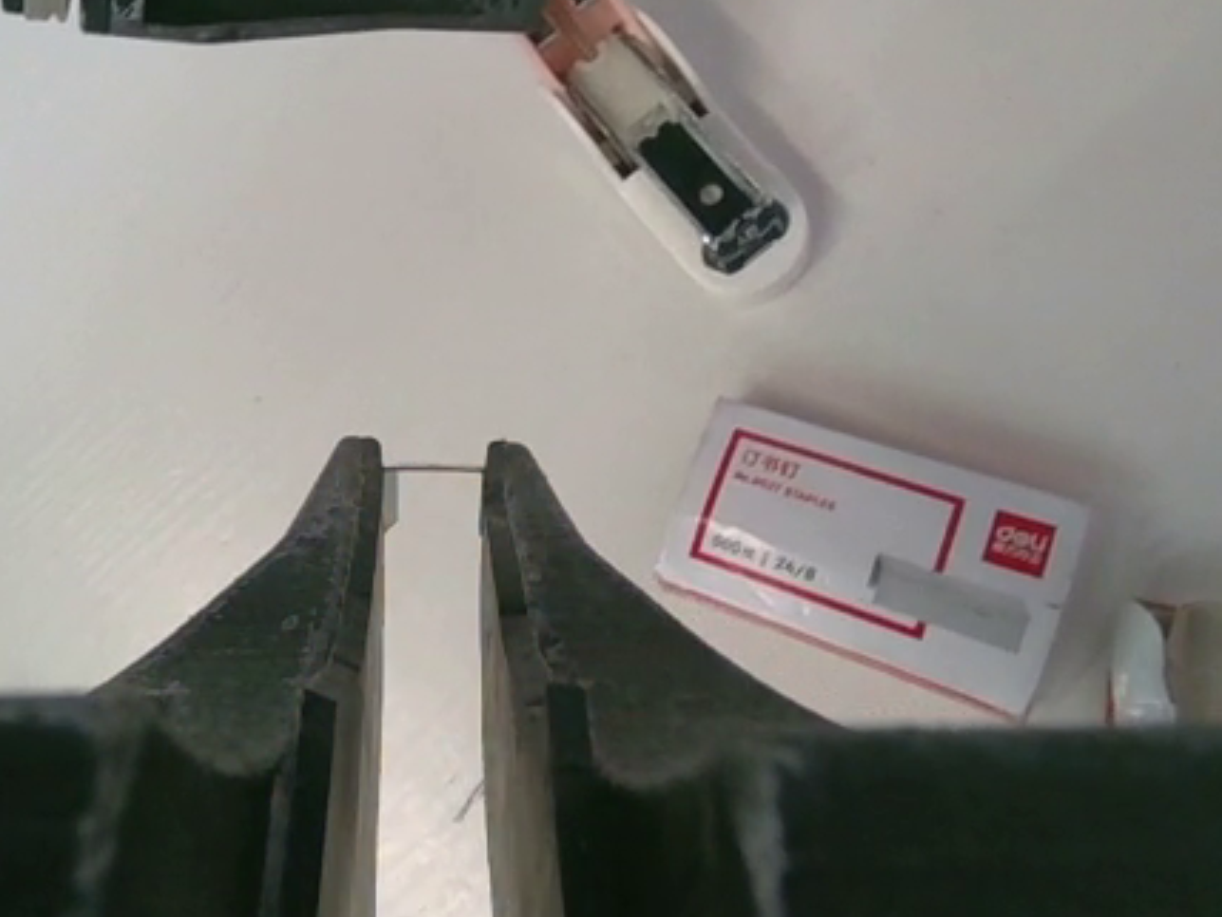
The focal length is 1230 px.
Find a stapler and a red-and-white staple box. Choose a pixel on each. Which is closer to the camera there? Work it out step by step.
Stapler: pixel (659, 149), depth: about 25.0 cm
Red-and-white staple box: pixel (873, 556), depth: about 21.5 cm
Compare the depths: 21.5 < 25.0
Closer to the camera: red-and-white staple box
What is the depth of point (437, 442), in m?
0.272
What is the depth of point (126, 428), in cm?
30.5
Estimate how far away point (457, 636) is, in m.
0.258
